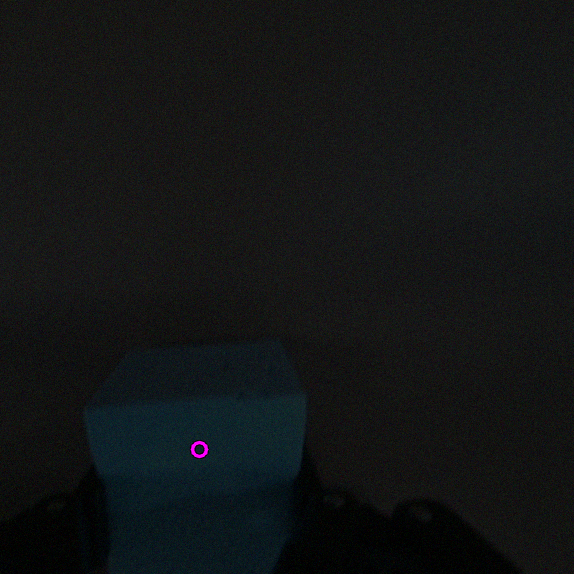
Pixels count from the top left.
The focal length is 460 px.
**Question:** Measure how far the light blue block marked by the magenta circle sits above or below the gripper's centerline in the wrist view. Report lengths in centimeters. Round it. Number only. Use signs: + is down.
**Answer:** -2

